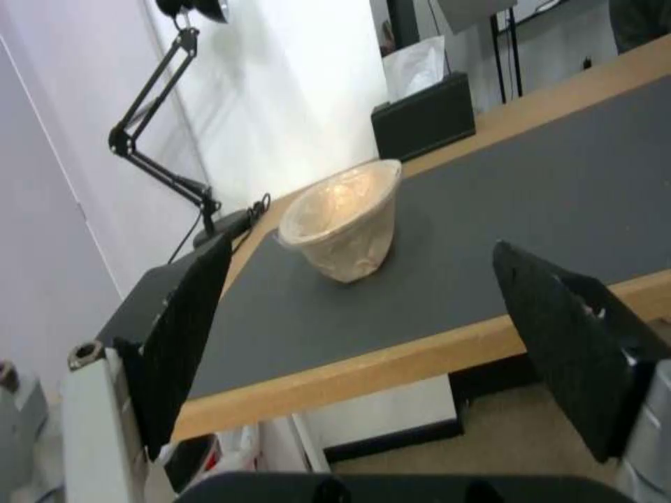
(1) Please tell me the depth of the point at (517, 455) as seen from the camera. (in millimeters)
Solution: Roughly 1028 millimeters.
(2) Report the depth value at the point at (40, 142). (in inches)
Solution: Roughly 37.2 inches.
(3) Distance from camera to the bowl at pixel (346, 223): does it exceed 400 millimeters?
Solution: No.
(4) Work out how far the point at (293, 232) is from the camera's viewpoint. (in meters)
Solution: Roughly 0.400 meters.
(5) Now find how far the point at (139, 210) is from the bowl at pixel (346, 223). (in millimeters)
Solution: Roughly 907 millimeters.
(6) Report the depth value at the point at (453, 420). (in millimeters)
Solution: Roughly 1129 millimeters.
